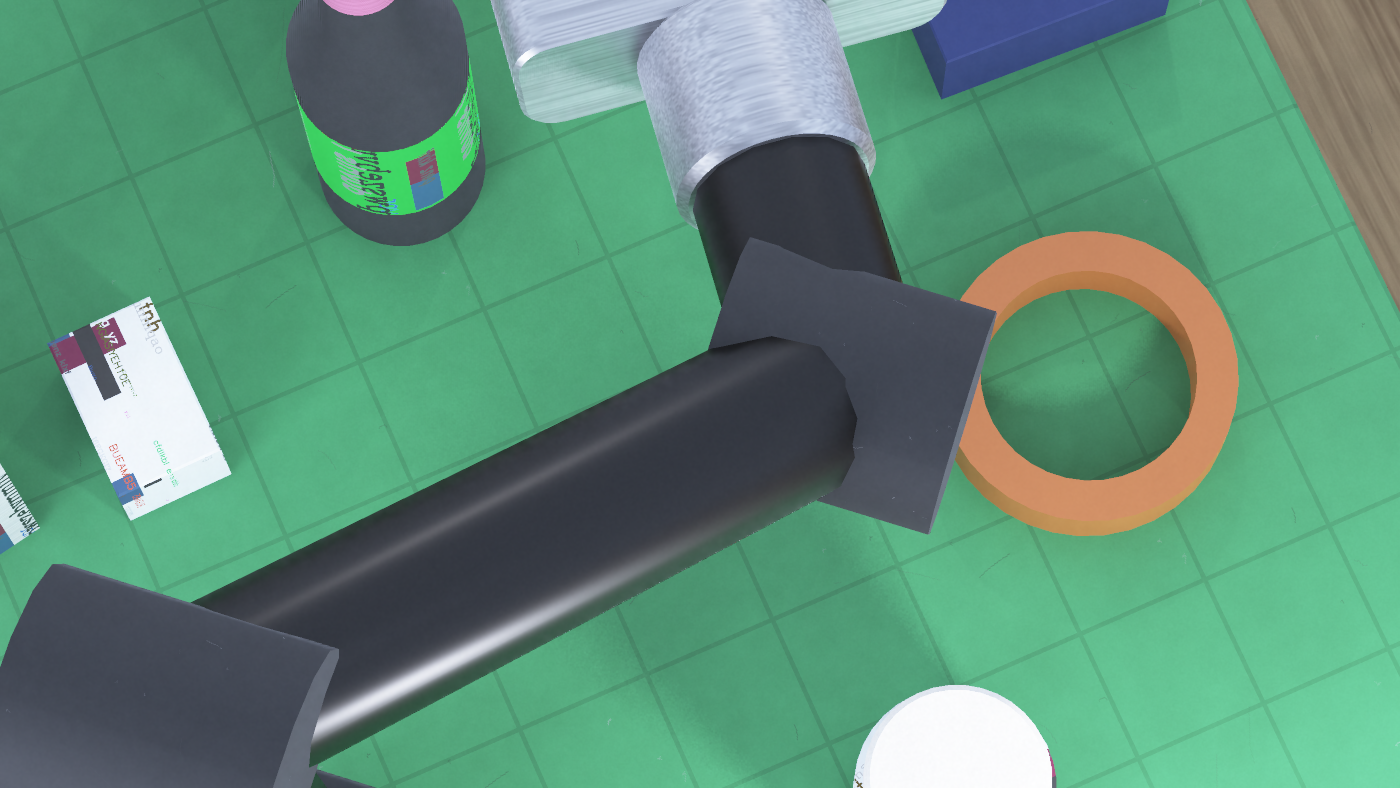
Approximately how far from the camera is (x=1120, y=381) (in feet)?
5.764

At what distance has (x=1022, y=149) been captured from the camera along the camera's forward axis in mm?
1778

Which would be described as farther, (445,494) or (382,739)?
(382,739)

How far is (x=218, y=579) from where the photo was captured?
1741 millimetres

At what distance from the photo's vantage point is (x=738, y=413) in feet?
4.494

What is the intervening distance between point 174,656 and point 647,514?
164 mm

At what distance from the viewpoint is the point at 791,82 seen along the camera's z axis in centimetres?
144.7

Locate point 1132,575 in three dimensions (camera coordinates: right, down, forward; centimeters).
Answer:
(15.2, 6.4, 173.9)

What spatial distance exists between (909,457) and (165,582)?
1.400ft

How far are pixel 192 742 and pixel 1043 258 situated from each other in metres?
0.595

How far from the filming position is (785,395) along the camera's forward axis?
4.533 ft

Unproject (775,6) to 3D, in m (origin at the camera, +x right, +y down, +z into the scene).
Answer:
(0.022, -0.115, 1.461)

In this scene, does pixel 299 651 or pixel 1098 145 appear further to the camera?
pixel 1098 145

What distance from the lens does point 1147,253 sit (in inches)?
68.63

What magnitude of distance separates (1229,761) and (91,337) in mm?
424

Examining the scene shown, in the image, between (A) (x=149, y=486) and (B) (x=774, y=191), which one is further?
(A) (x=149, y=486)

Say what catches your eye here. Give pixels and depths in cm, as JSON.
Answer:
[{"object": "box", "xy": [139, 408], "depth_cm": 171.7}]

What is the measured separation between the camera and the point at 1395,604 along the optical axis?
1736 mm
